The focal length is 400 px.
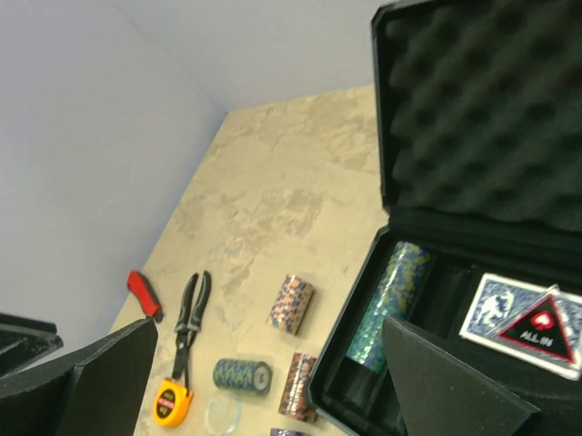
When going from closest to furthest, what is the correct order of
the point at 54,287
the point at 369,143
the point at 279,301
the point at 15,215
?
1. the point at 279,301
2. the point at 369,143
3. the point at 15,215
4. the point at 54,287

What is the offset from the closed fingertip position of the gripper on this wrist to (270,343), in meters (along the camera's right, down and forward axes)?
(-0.020, 0.130, 0.377)

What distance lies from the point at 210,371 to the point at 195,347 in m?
0.058

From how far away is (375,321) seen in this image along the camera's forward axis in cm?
40.1

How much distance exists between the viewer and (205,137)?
93.5 centimetres

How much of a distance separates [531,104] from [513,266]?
140 mm

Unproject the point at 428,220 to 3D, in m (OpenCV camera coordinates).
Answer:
(0.141, 0.003, 0.410)

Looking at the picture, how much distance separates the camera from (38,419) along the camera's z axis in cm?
6.8

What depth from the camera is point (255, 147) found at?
2.595ft

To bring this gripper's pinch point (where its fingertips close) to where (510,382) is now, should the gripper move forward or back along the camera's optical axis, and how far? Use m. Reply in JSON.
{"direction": "back", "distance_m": 0.070}

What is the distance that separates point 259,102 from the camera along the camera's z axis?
2.848 feet

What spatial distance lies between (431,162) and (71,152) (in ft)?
2.100

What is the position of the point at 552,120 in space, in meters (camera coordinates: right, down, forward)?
(0.209, -0.078, 0.322)

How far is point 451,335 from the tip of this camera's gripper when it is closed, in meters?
0.287

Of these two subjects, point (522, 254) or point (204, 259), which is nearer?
point (522, 254)

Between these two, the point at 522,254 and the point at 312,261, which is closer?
the point at 522,254

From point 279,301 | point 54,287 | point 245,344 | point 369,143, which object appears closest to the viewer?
point 279,301

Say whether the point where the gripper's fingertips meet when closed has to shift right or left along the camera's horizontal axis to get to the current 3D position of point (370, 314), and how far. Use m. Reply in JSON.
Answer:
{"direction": "right", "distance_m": 0.090}

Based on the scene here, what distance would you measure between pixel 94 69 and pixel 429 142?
2.144 ft

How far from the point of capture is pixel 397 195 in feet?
1.459

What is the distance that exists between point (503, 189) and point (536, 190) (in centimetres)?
2.6

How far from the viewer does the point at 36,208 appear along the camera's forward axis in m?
0.683

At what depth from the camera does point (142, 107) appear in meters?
0.815

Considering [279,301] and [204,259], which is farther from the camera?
[204,259]

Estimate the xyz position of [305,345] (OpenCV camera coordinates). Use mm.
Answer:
(17, 159, 490)

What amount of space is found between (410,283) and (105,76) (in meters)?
0.689

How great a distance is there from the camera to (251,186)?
730 mm
